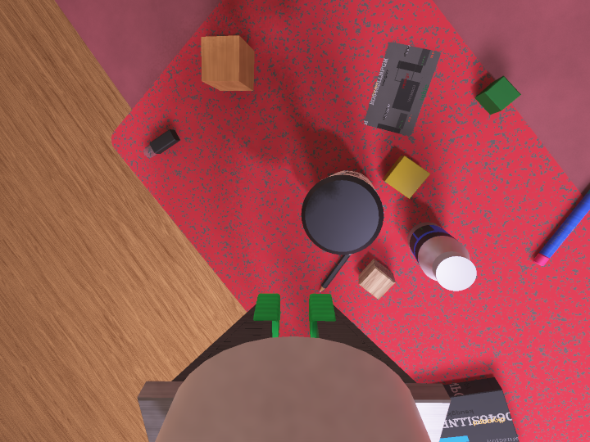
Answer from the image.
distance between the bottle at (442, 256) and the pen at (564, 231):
163 mm
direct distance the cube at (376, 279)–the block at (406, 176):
120 mm
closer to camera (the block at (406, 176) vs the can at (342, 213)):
the can
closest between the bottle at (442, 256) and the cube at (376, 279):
the bottle
